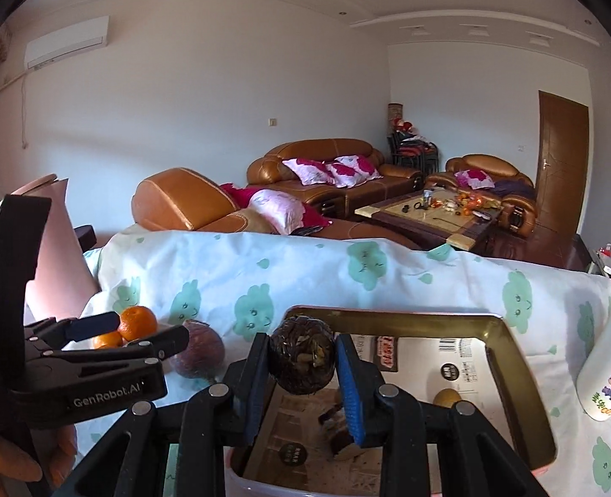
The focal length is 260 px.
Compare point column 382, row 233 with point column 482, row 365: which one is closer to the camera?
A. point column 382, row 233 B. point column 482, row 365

B

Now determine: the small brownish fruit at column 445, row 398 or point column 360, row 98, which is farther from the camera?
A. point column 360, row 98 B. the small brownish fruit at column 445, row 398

A

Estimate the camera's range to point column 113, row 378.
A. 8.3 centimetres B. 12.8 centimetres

A

